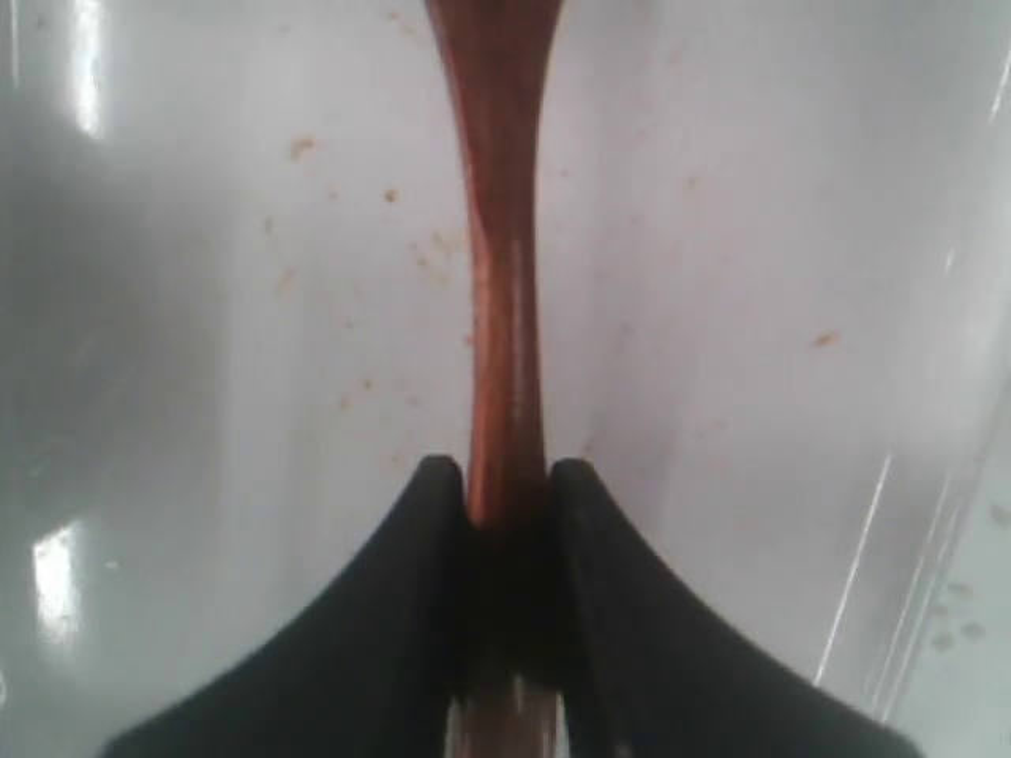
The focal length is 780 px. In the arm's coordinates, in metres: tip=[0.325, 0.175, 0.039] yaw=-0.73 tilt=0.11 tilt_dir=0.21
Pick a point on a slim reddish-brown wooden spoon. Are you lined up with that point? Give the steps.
Slim reddish-brown wooden spoon: pixel (503, 316)
Going straight down, the gripper lands at: (500, 550)
Gap right in the picture ≈ -0.002 m
Gap up in the picture ≈ 0.040 m
Picture right, in the arm's axes = (cos(yaw), sin(yaw)) = (cos(-0.73), sin(-0.73)) = (0.745, -0.667)
Picture up, in the arm's axes = (-sin(yaw), cos(yaw)) = (0.667, 0.745)
Move = gap right × picture right + gap up × picture up = -0.002 × (0.745, -0.667) + 0.040 × (0.667, 0.745) = (0.025, 0.031) m
New position = tip + move = (0.325, 0.175) + (0.025, 0.031) = (0.350, 0.206) m
Distance to move = √(0.025² + 0.031²) = 0.040 m
Lined up (within 0.02 m)? 0.040 ≥ 0.02, so no
